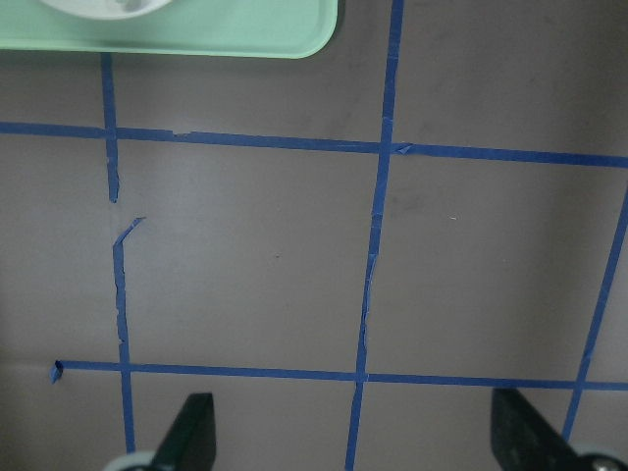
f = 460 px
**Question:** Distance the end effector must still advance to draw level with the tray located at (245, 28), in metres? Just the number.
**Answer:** 0.237

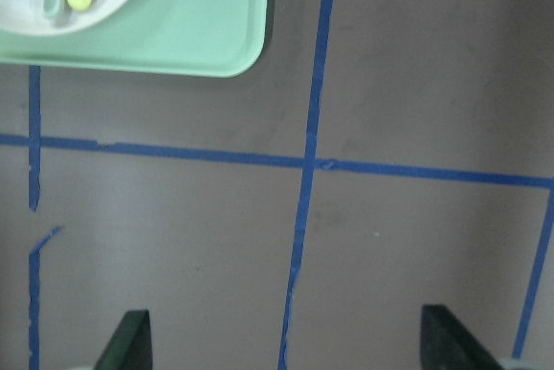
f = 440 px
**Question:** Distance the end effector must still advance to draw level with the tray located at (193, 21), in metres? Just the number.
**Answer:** 0.227

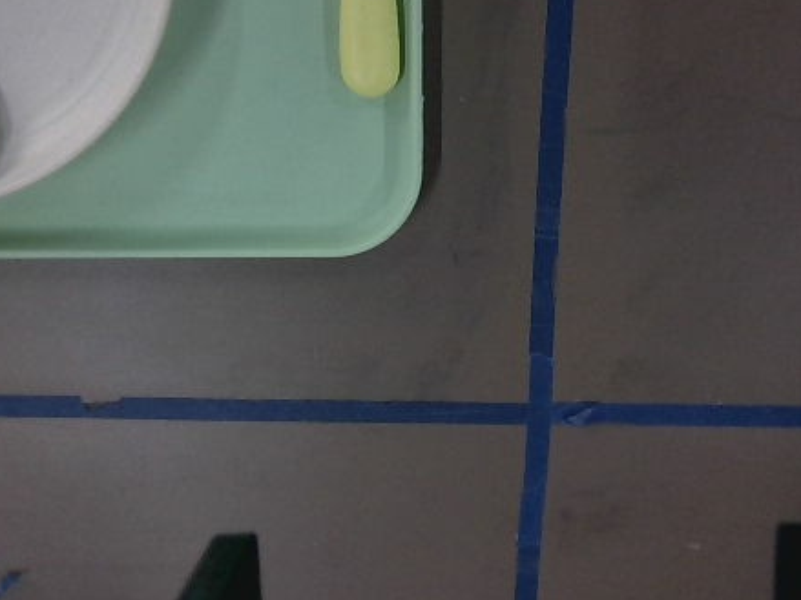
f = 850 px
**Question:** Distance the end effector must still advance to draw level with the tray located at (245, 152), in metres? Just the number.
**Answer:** 0.174

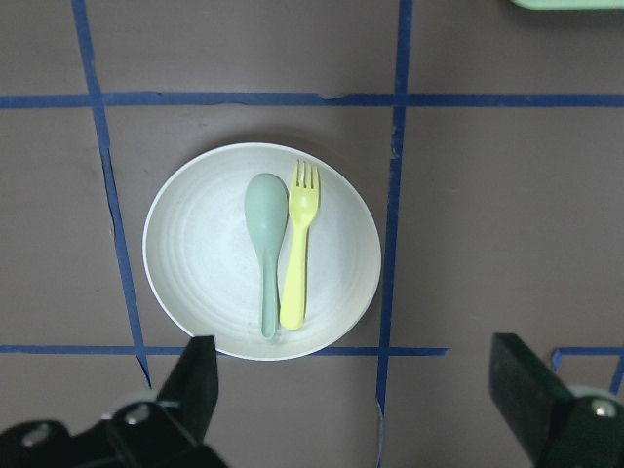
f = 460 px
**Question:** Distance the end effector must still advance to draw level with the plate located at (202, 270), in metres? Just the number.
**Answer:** 0.245

